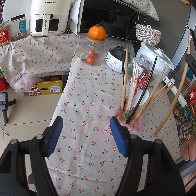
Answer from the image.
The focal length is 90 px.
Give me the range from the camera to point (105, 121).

11.5 in

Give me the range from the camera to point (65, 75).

24.4 in

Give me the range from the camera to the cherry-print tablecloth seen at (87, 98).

12.7 in

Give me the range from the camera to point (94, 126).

10.7 in

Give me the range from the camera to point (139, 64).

14.3 in

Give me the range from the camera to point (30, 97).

22.2 in

